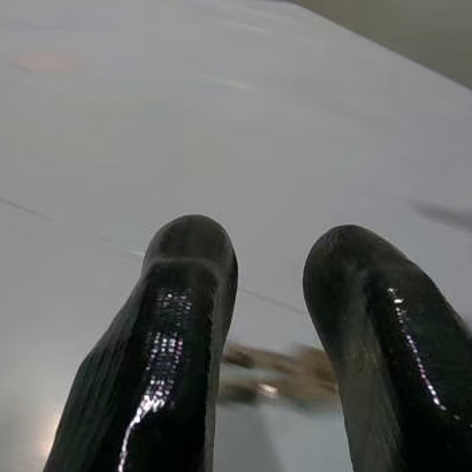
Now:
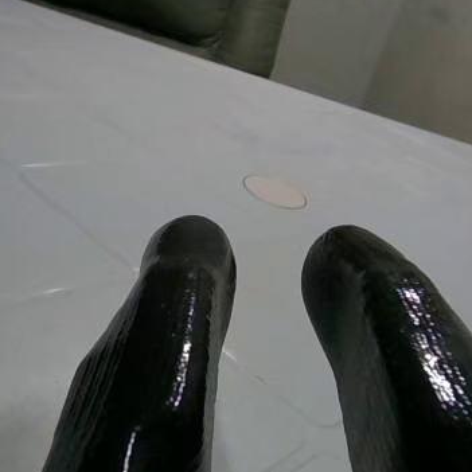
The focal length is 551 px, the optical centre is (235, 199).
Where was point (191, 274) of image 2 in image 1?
on the gripper
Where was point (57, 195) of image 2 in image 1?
out of view
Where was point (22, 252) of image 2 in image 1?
out of view
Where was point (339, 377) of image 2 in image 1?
on the gripper
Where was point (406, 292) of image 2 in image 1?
on the gripper
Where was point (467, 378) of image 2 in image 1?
on the gripper
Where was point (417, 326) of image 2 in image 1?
on the gripper
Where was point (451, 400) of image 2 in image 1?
on the gripper
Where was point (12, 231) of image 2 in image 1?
out of view
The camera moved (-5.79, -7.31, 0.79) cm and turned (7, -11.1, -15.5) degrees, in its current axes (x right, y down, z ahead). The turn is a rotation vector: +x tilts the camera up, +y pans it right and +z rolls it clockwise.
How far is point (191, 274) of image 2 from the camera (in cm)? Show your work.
Match in image 1: it moves with the camera, so can't triangulate
Depth by eye ≈ 7.7 cm
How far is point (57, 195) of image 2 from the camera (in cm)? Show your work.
Match in image 1: out of view, so can't triangulate
Depth by eye ≈ 29.5 cm
